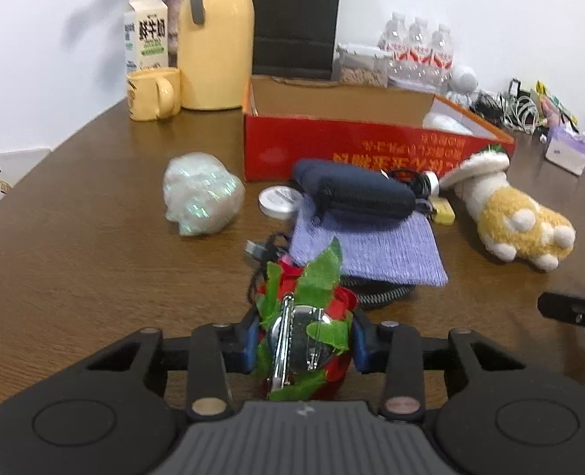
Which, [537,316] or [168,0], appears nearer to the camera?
[537,316]

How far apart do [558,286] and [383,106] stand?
0.400 metres

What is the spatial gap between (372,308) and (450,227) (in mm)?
139

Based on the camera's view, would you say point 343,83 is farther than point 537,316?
Yes

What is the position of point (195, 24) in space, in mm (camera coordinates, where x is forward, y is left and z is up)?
(444, 163, 346)

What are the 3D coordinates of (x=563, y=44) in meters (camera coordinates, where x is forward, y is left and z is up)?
(0.630, -0.841, 0.599)

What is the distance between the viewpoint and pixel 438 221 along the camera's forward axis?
0.293 meters

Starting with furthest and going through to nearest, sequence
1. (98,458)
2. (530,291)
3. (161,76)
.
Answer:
(161,76)
(530,291)
(98,458)

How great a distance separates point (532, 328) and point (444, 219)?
0.444ft

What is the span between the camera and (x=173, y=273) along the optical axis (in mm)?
223

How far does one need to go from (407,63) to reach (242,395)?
78.2 centimetres

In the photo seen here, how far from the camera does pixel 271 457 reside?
0.153 feet

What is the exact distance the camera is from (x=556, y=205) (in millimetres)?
366

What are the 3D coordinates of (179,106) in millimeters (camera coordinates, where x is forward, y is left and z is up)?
(524, 201, 227)

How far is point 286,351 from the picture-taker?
0.368 feet

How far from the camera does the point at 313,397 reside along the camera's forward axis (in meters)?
0.110

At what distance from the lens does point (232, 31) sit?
1.544ft

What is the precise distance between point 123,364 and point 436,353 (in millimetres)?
95

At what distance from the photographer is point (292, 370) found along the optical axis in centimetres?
11.1

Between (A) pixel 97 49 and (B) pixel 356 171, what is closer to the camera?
(B) pixel 356 171

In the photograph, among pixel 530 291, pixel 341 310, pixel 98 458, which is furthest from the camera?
pixel 530 291

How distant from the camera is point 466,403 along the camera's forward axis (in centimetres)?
5.6

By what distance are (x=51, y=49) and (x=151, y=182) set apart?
75.5 cm
